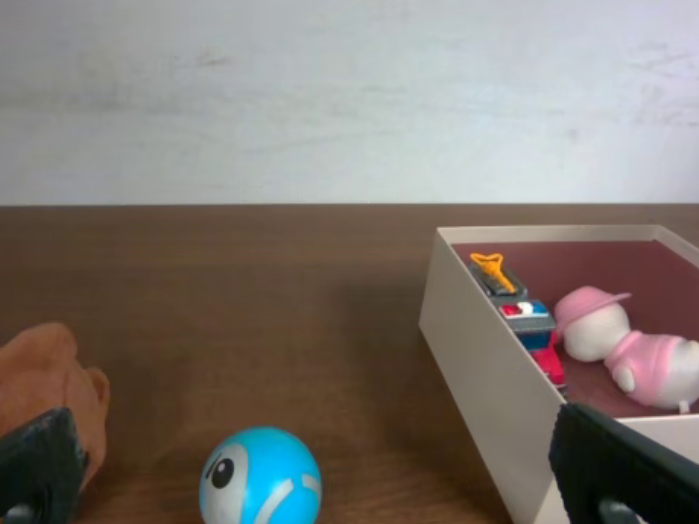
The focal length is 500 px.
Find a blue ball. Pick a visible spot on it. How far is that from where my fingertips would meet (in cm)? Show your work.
Where the fingertips would meet: at (317, 432), depth ≈ 9.5 cm
Blue ball: at (262, 474), depth ≈ 22.0 cm
Ahead = object depth - fingertip depth = 22.0 - 9.5 = 12.5 cm
Right of the fingertips ≈ -2.6 cm
Down from the fingertips ≈ 6.3 cm
Distance = √(ahead² + right² + down²) = √(12.5² + (-2.6)² + 6.3²) = 14.2 cm
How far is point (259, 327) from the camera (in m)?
0.403
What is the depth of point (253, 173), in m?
0.598
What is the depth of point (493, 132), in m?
0.613
